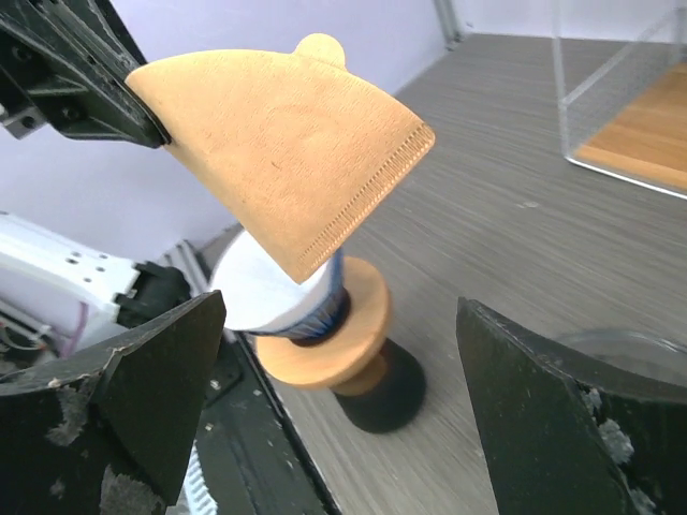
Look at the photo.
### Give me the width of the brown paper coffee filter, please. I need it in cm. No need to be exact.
approximately 8 centimetres

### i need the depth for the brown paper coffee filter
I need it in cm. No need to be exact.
approximately 16 centimetres

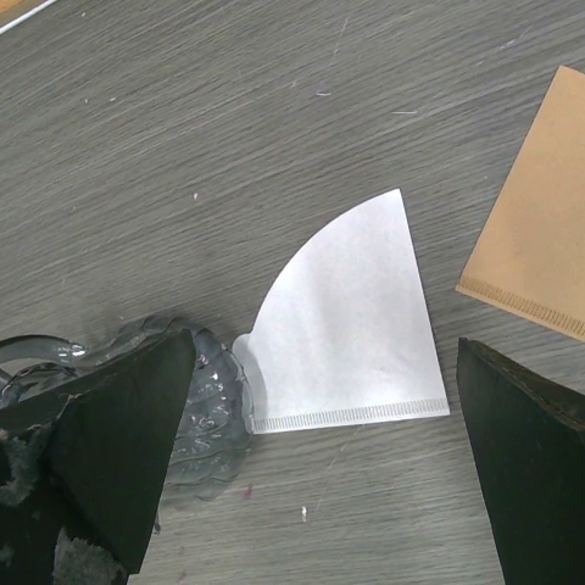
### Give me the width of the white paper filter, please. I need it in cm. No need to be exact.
approximately 11 centimetres

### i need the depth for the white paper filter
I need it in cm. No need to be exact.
approximately 26 centimetres

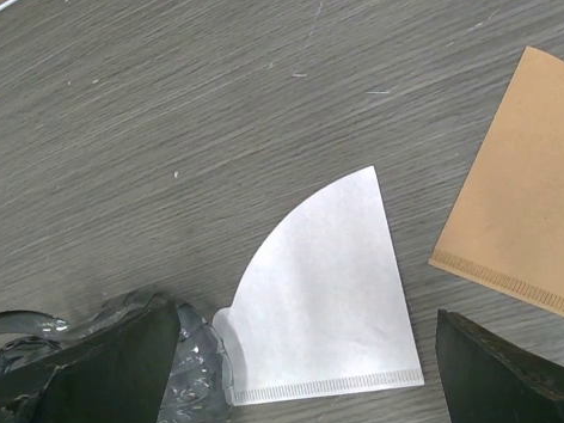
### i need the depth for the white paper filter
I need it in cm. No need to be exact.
approximately 26 centimetres

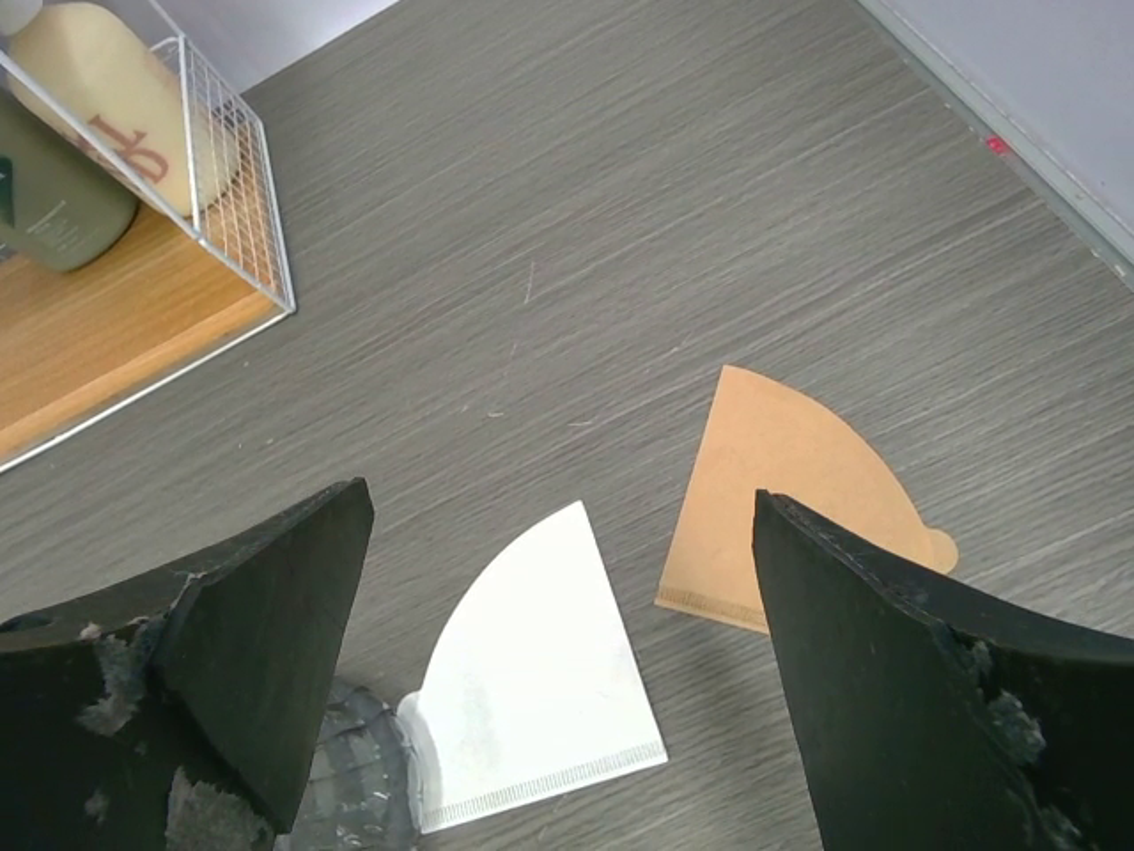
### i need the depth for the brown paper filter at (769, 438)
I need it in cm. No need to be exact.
approximately 32 centimetres

